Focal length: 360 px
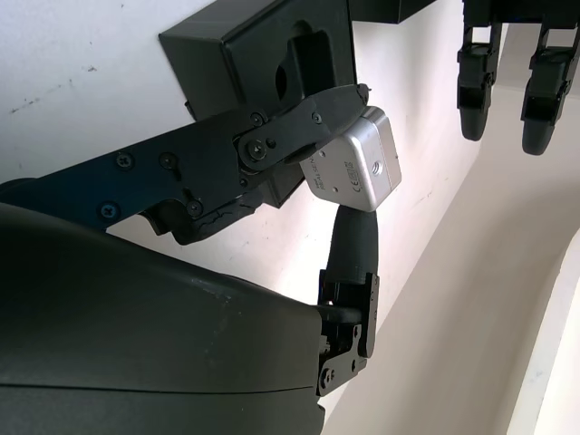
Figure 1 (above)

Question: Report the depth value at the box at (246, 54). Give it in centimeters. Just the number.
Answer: 13.6

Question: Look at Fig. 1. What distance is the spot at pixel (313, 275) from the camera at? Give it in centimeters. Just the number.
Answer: 33.2

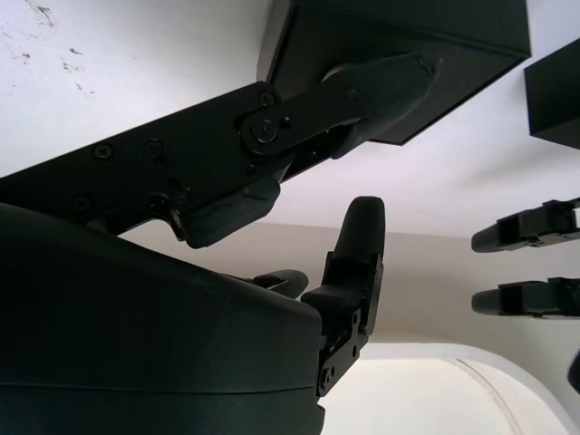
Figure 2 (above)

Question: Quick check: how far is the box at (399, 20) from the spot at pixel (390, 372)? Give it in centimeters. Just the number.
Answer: 88.6

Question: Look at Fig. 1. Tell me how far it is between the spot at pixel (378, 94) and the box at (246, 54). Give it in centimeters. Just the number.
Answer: 20.7

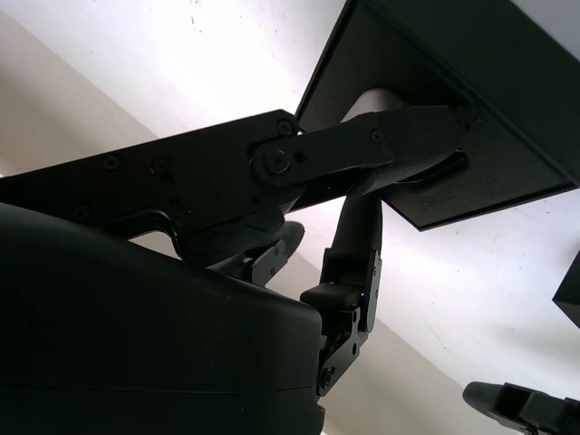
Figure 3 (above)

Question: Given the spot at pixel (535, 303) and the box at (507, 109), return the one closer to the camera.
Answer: box at (507, 109)

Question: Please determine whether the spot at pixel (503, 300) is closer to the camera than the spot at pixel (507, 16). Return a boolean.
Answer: False

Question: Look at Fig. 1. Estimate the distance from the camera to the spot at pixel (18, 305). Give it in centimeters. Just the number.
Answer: 4.5

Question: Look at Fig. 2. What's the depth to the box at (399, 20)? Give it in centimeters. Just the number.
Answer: 11.6

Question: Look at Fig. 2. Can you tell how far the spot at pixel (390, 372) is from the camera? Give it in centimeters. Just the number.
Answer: 86.0

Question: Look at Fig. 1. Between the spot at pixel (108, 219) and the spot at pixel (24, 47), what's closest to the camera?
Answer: spot at pixel (108, 219)

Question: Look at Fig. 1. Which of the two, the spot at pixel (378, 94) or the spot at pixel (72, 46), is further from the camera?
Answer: spot at pixel (378, 94)

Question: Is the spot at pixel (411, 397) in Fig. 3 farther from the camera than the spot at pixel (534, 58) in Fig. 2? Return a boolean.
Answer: True

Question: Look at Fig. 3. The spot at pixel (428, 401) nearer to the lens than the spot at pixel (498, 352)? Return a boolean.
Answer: False

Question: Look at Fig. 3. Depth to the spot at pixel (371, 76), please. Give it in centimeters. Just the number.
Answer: 12.1

